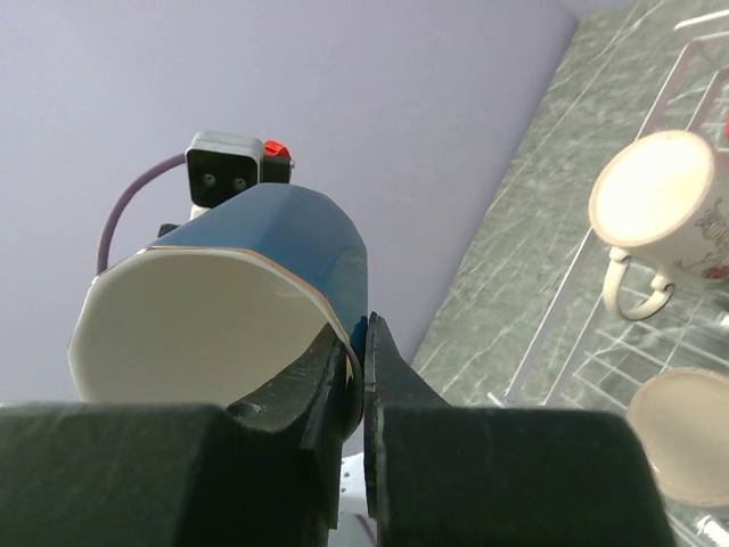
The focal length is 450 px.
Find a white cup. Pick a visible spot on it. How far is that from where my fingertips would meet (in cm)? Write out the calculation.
Where the fingertips would meet: at (357, 326), depth: about 14.9 cm
White cup: at (658, 199), depth: about 34.2 cm
Forward = object depth - fingertip depth = 34.2 - 14.9 = 19.3 cm
Right of the fingertips: about 22.6 cm
Down from the fingertips: about -7.3 cm
Distance = sqrt(forward^2 + right^2 + down^2) = sqrt(19.3^2 + 22.6^2 + (-7.3)^2) = 30.6 cm
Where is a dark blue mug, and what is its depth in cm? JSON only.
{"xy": [198, 318], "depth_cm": 15.3}
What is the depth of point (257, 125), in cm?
67.8
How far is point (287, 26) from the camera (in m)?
0.651
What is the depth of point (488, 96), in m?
0.772
